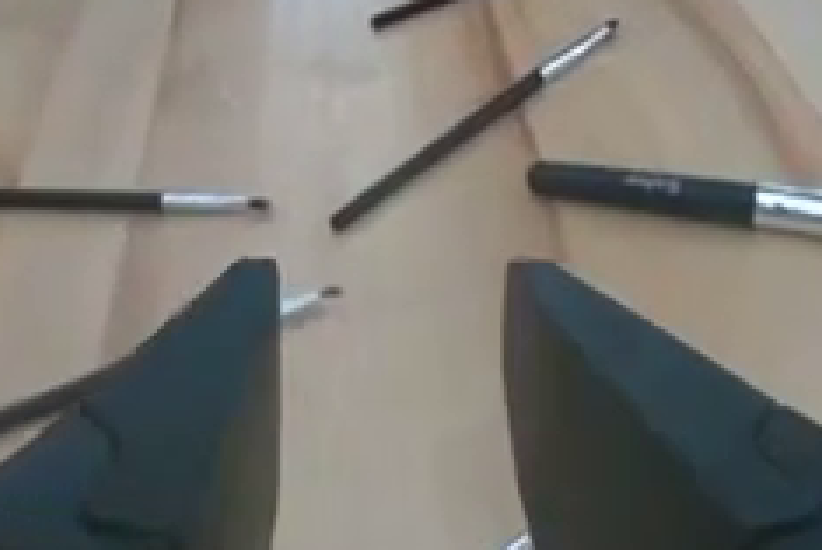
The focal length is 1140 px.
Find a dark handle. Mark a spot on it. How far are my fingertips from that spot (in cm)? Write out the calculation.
Where the fingertips would meet: pixel (405, 312), depth ≈ 10.9 cm
Dark handle: pixel (690, 197), depth ≈ 34.2 cm
Forward = object depth − fingertip depth = 34.2 − 10.9 = 23.3 cm
Right of the fingertips ≈ 10.8 cm
Down from the fingertips ≈ 0.5 cm
Straight-line distance = √(forward² + right² + down²) = √(23.3² + 10.8² + 0.5²) = 25.7 cm
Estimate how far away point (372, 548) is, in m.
0.264
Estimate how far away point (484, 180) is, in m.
0.376
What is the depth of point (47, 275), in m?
0.370
